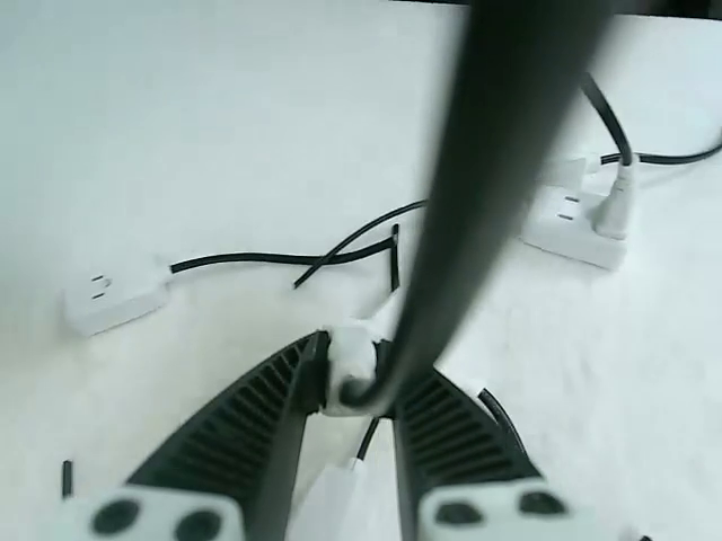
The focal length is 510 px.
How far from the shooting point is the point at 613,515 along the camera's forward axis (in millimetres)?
189

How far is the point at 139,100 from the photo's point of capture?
0.35 m

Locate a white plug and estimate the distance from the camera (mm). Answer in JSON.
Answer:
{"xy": [346, 339], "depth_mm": 127}

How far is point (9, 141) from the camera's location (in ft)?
1.15

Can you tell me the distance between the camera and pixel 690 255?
23.6 centimetres

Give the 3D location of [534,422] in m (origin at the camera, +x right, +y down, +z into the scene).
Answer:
(0.066, 0.062, 0.209)

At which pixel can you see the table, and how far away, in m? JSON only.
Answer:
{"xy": [169, 136], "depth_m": 0.329}

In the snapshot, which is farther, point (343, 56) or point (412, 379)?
point (343, 56)

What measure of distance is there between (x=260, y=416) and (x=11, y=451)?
0.21 metres

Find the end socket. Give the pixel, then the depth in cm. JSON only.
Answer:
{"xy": [113, 299], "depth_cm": 26.0}

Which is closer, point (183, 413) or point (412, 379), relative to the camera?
point (412, 379)

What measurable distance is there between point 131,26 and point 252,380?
398 millimetres

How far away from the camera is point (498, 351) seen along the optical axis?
0.23 m

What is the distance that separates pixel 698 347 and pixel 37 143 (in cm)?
40.4

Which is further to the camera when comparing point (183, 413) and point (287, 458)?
point (183, 413)

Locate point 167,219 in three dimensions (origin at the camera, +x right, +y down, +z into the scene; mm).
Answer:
(-118, -30, 293)

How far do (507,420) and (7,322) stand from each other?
0.855ft

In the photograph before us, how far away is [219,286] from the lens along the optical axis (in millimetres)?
265

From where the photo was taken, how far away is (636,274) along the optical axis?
9.27 inches

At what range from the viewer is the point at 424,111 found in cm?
30.8
